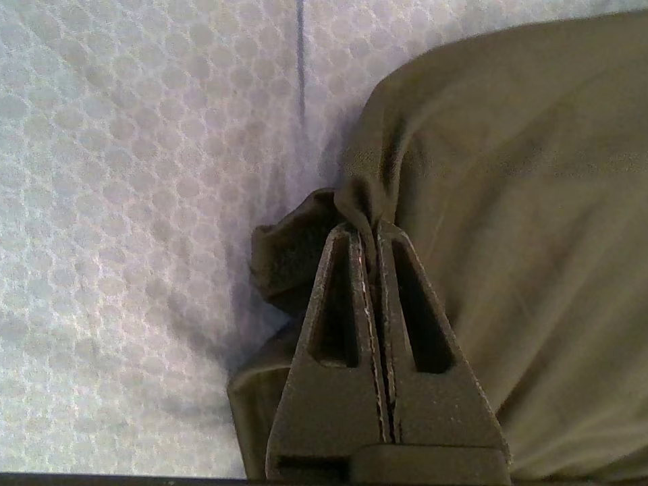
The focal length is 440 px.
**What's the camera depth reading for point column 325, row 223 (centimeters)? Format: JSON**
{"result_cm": 13.9}

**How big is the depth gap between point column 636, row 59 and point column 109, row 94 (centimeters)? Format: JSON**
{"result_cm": 4.5}

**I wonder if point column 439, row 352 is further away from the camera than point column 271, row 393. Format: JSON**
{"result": false}

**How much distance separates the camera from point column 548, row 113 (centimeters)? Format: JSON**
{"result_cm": 16.2}

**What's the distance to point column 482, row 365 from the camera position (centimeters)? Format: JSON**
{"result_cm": 17.0}

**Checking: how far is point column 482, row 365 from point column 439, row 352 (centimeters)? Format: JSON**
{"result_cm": 9.6}

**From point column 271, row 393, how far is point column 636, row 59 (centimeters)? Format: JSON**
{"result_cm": 18.5}

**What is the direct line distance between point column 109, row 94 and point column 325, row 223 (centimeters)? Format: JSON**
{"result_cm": 7.2}

